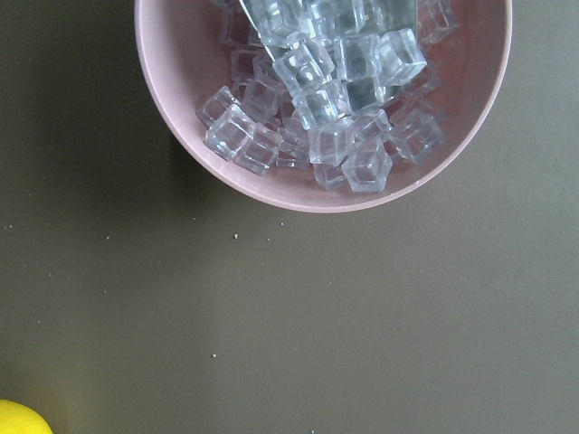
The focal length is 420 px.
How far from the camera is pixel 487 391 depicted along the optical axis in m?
0.354

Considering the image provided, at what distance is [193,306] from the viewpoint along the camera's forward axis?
0.334 meters

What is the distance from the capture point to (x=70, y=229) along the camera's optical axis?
1.059 feet

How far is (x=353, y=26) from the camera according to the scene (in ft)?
0.739

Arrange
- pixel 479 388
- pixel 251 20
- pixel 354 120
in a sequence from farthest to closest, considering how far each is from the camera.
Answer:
pixel 479 388 > pixel 354 120 > pixel 251 20

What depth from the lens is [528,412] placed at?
1.175ft

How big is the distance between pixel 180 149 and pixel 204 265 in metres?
0.092

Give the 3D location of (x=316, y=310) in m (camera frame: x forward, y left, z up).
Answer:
(0.339, -0.021, -0.077)

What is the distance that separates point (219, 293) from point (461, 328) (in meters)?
0.201

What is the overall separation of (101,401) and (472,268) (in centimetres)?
32.1

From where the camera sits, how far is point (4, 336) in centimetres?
33.1

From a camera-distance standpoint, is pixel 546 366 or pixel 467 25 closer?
pixel 467 25

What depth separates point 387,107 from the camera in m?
0.266

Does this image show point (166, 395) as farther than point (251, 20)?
Yes

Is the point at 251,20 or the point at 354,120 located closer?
the point at 251,20

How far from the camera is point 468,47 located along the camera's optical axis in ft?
0.841

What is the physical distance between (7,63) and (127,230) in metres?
0.149

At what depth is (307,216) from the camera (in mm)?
330

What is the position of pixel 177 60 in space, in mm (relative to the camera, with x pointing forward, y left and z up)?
(250, 68, 93)

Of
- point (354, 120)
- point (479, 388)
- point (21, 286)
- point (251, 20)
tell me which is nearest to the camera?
point (251, 20)

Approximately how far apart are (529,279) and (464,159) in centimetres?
11.5

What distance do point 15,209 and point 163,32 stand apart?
0.189 metres

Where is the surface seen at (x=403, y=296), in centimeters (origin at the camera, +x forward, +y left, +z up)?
(34.1, -9.2, -6.6)
